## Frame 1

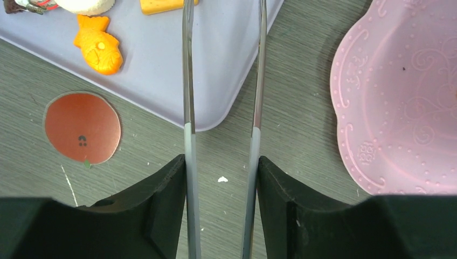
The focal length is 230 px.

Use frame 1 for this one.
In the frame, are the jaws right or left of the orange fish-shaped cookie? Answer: Right.
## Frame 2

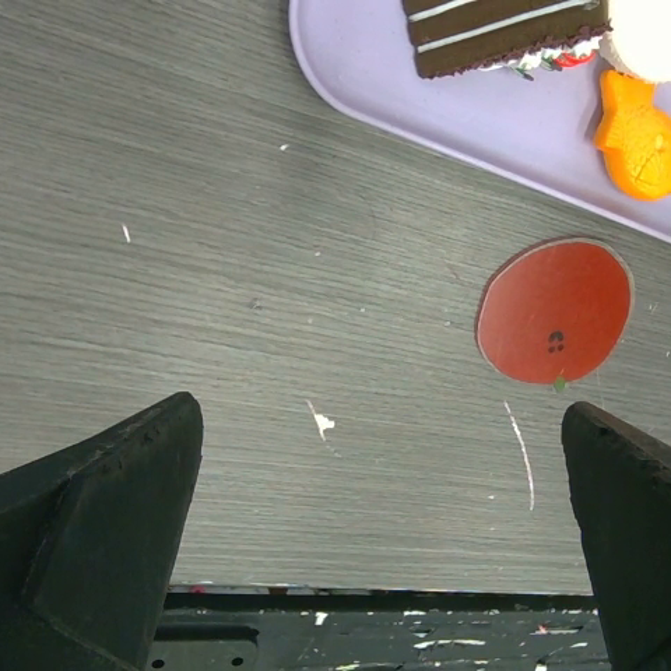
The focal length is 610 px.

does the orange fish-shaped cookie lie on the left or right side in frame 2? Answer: Right.
